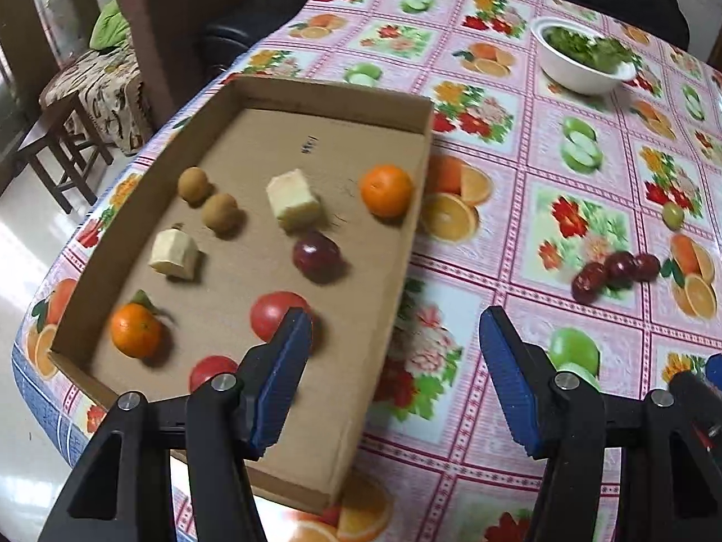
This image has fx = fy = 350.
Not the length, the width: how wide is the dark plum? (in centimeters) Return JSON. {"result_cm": 3.6}
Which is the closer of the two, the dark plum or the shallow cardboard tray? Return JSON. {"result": "shallow cardboard tray"}
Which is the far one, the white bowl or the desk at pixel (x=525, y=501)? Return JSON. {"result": "white bowl"}
